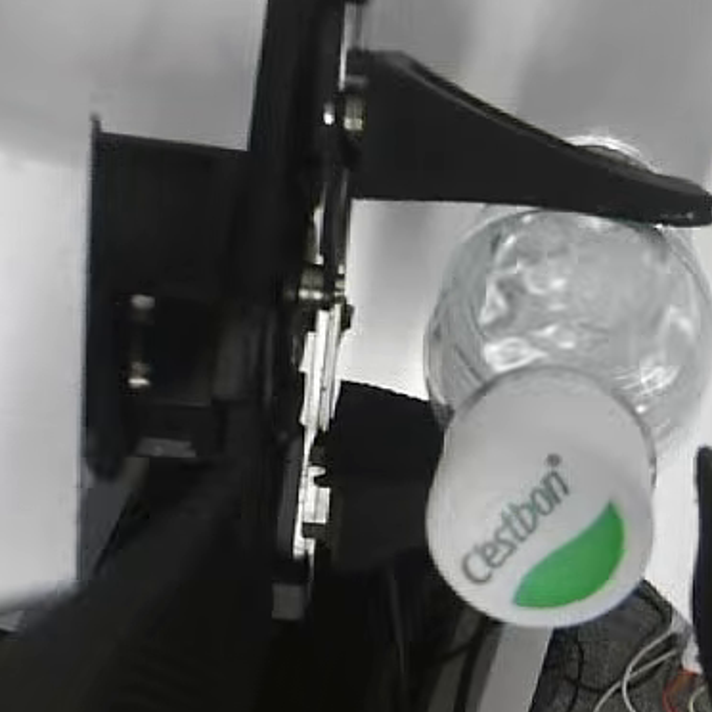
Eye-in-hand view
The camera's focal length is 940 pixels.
Input: the cap at (544, 506) relative to the jaws, all three axes please
Output: Right by 0.8 centimeters, up by 0.2 centimeters and forward by 0.2 centimeters.
Input: How far forward must the end effector still travel before its fingertips draw even with the bottle at (573, 316)?
Output: 6.4 centimeters.
Input: In the image from the wrist camera, what shift lines the gripper up on the bottle at (573, 316)?
Output: Right by 1.9 centimeters and up by 0.2 centimeters.
